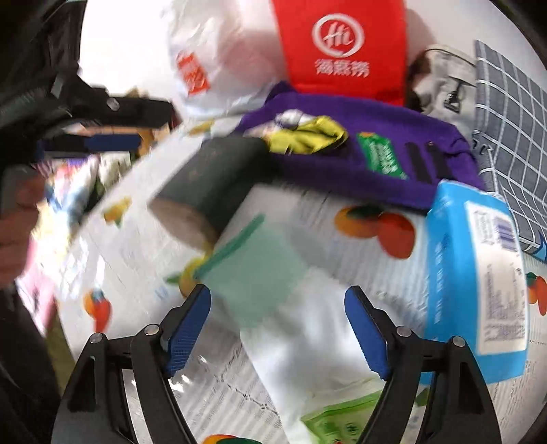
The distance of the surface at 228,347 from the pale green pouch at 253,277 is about 6.5 cm.
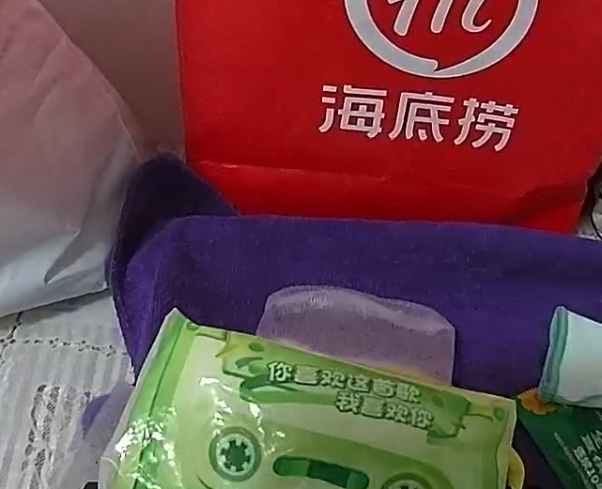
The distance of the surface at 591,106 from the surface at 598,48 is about 3.3 cm.
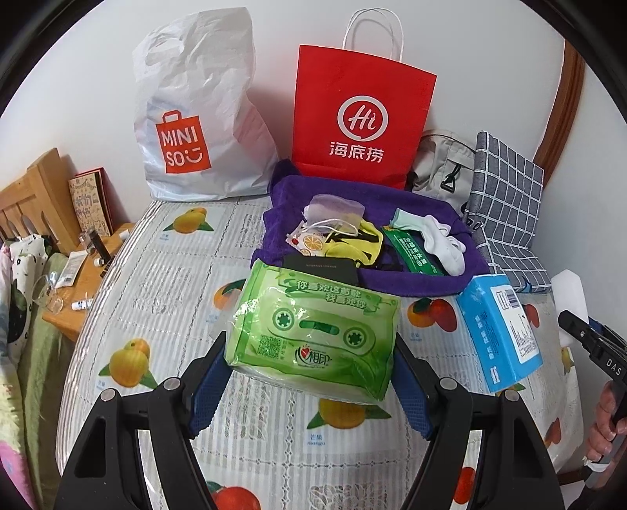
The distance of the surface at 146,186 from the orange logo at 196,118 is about 41.0 cm.
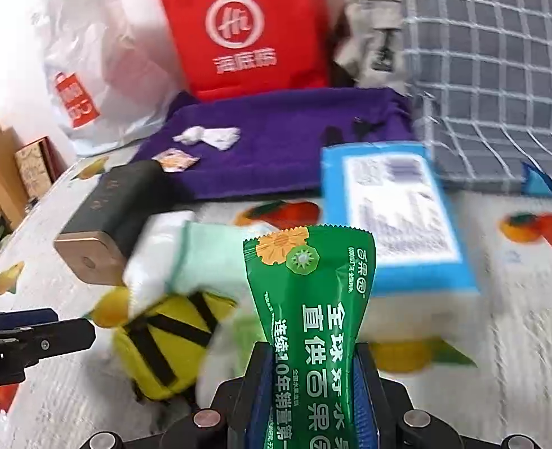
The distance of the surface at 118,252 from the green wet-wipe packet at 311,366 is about 23.6 cm.
